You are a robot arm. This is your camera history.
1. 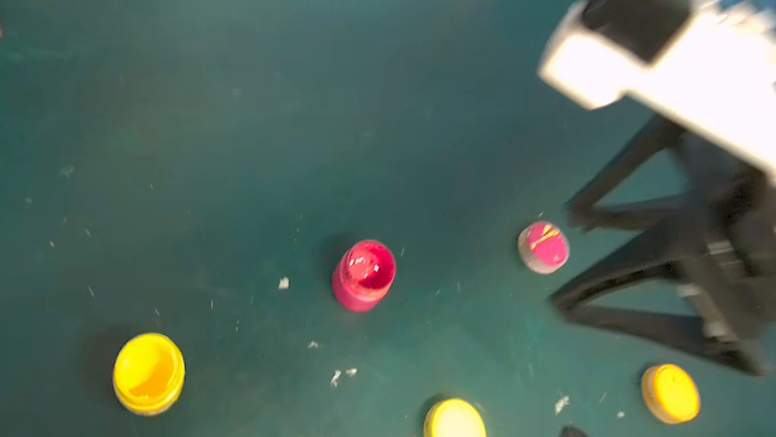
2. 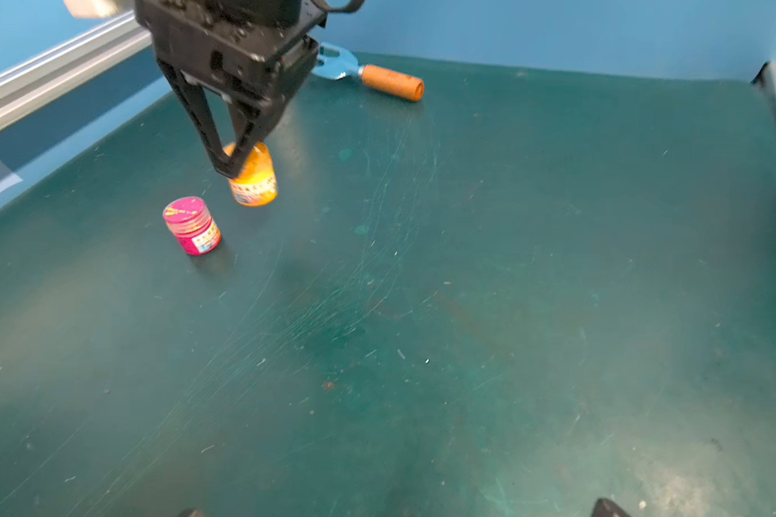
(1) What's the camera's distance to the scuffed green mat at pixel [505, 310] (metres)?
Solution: 0.266 m or so.
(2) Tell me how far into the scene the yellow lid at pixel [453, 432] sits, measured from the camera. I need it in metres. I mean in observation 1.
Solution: Estimated at 0.290 m.
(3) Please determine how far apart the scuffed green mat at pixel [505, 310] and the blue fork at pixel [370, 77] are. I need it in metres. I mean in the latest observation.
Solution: ~0.333 m
